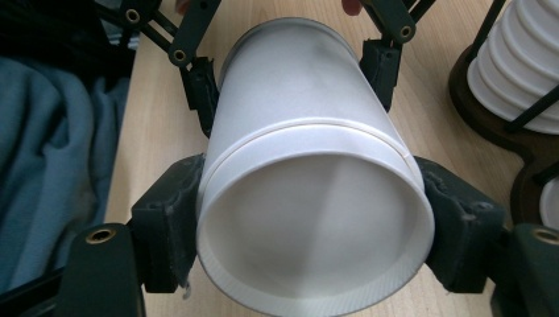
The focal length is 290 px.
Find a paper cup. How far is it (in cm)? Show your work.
Pixel: (315, 217)
Opposite edges: (205, 167), (417, 167)
Span in pixels = 417 - 205 = 212 px
Real span: about 5.5 cm
Distance from the camera = focal length * real span / span in pixels = 290 * 5.5 / 212 = 7.5 cm
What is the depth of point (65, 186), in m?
0.18
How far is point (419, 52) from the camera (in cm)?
24.4
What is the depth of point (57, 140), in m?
0.21
